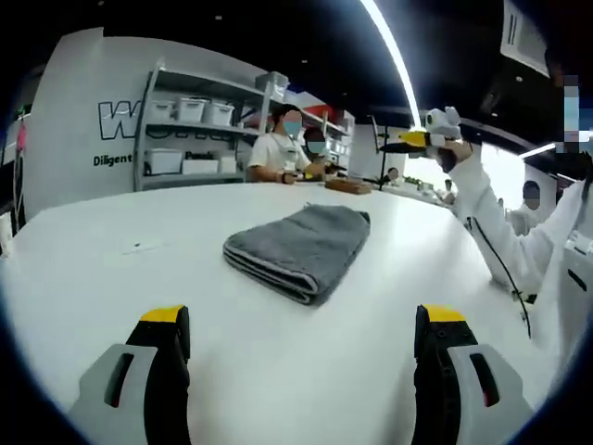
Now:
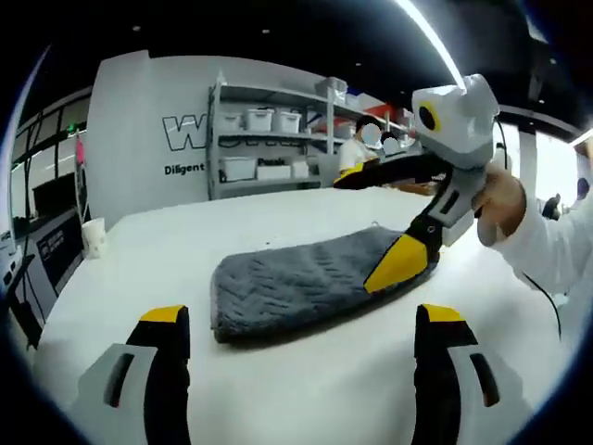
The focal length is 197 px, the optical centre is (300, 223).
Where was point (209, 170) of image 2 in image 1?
[136, 161]
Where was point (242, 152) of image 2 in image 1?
[170, 144]
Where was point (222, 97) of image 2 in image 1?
[157, 84]
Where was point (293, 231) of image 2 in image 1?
[176, 230]
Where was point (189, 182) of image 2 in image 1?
[115, 174]
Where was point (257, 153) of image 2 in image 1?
[185, 146]
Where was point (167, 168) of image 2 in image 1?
[96, 158]
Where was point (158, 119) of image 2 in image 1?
[95, 104]
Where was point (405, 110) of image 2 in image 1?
[345, 112]
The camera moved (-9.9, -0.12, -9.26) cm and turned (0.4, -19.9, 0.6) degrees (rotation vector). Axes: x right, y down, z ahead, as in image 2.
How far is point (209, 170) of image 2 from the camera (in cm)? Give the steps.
Match in image 1: (136, 161)
Lens distortion: too large to triangulate
Depth ≈ 229.3 cm
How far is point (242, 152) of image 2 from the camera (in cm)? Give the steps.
Match in image 1: (170, 144)
Lens distortion: too large to triangulate
Depth ≈ 254.4 cm
